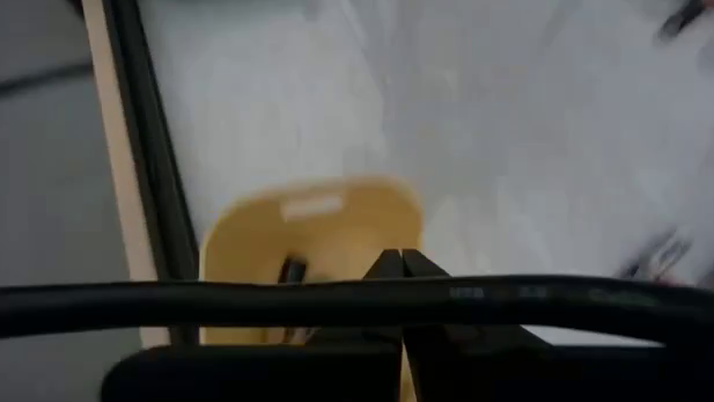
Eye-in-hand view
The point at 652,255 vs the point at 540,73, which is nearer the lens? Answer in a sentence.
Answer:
Measured from the camera, the closer of the point at 652,255 and the point at 540,73 is the point at 652,255.
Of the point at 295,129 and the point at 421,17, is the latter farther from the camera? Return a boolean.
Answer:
True
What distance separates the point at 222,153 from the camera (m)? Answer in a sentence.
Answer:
The distance between the camera and the point at 222,153 comes out to 0.243 m.
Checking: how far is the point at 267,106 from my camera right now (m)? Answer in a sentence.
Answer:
From where the picture was taken, the point at 267,106 is about 0.257 m away.
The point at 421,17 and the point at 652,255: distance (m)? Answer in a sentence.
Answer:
The actual distance between the point at 421,17 and the point at 652,255 is close to 0.227 m.
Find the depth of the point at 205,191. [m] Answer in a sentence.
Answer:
The camera sees the point at 205,191 at a depth of 0.233 m.
